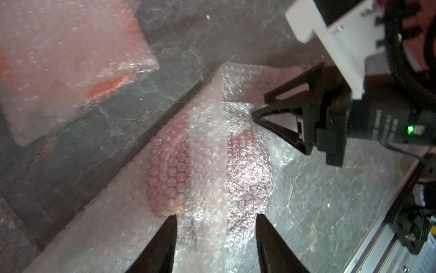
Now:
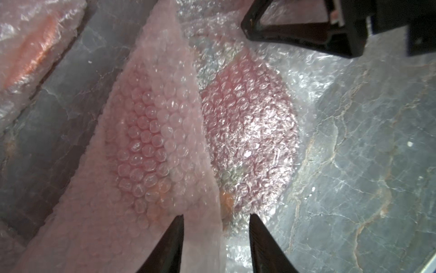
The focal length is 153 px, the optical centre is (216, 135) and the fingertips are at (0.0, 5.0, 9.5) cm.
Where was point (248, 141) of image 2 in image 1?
[243, 184]
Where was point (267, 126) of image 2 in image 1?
[255, 177]
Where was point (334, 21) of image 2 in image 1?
[300, 137]
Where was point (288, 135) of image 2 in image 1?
[267, 185]
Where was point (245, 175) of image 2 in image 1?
[238, 206]
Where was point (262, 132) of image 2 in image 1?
[252, 180]
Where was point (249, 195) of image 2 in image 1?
[239, 221]
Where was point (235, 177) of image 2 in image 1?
[232, 207]
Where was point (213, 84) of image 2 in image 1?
[228, 143]
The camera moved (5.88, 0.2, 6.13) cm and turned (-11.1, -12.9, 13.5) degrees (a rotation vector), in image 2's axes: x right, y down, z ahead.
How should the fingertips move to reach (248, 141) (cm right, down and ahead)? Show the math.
In image 1: (243, 184)
Lens distortion: small
Corrected for the turn = (243, 184) rotated by (11.1, 12.9, -13.5) degrees = (286, 143)
Parallax in x = 286 - 248 = 38 px
Pixels from centre = 286 - 216 = 70 px
Depth = (focal length * move right - pixels from centre * move ahead) / parallax = (153 * 5.88 - 70 * 6.13) / 38 = (899.64 - 429.1) / 38 = 470.54 / 38 = 12.4 cm
Right of the camera = (x - centre x) * depth / focal length = (248 - 216) * 12.4 / 153 = 2.6 cm
Down from the camera = (y - centre y) * depth / focal length = (141 - 135) * 12.4 / 153 = 0.5 cm
Offset = (right, down, depth) - fingertips = (2.6, 0.5, 12.4) - (0.0, 5.0, 9.5) = (2.6, -4.5, 2.9) cm
Between the fingers? no
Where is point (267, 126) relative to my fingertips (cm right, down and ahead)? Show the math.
In image 1: (255, 177)
Lens distortion: small
Corrected for the turn = (255, 177) rotated by (11.1, 12.9, -13.5) degrees = (299, 134)
Parallax in x = 299 - 267 = 32 px
Pixels from centre = 299 - 216 = 83 px
Depth = (focal length * move right - pixels from centre * move ahead) / parallax = (153 * 5.88 - 83 * 6.13) / 32 = (899.64 - 508.79) / 32 = 390.85 / 32 = 12.2 cm
Right of the camera = (x - centre x) * depth / focal length = (267 - 216) * 12.2 / 153 = 4.1 cm
Down from the camera = (y - centre y) * depth / focal length = (126 - 135) * 12.2 / 153 = -0.7 cm
Offset = (right, down, depth) - fingertips = (4.1, -0.7, 12.2) - (0.0, 5.0, 9.5) = (4.1, -5.7, 2.7) cm
Between the fingers? no
